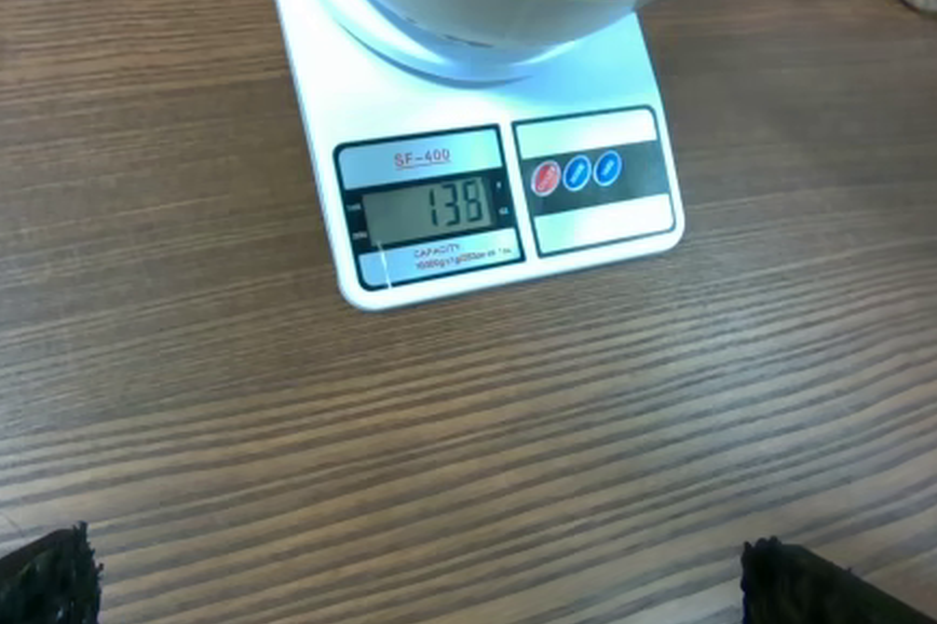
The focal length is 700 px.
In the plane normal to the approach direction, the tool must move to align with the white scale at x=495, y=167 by 2.2 cm right and 0.8 cm up.
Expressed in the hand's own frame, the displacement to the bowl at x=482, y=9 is 1.3 cm right, 6.6 cm up and 16.0 cm forward.
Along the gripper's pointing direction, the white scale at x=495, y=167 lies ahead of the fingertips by 20.4 cm.
